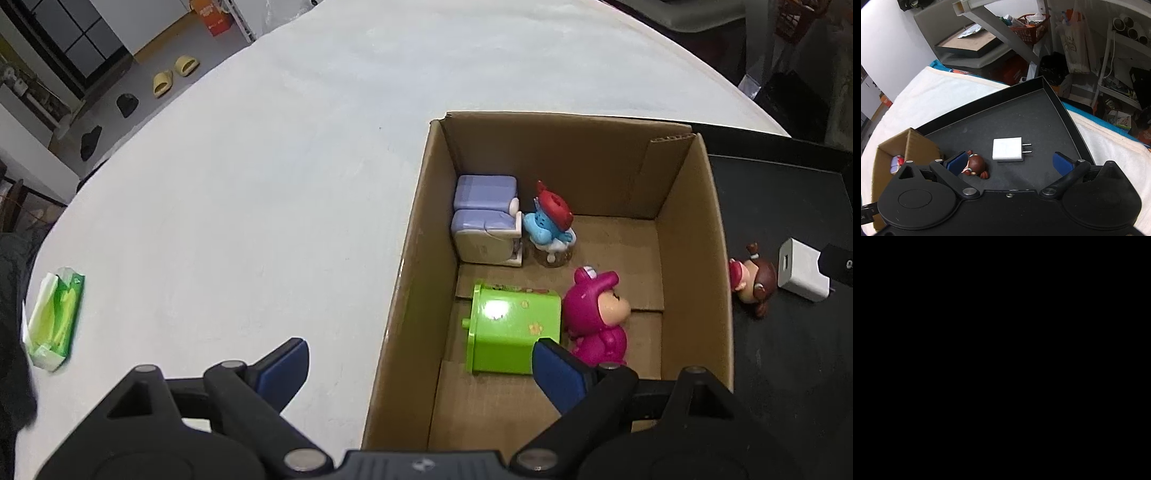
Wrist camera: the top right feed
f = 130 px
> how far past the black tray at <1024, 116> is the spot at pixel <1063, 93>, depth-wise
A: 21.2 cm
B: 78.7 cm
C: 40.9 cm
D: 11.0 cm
C: 40.9 cm
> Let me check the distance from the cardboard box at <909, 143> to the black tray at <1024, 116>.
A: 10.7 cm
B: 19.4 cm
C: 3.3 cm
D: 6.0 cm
B: 19.4 cm
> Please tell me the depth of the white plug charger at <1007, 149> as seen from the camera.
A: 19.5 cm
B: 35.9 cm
A: 19.5 cm
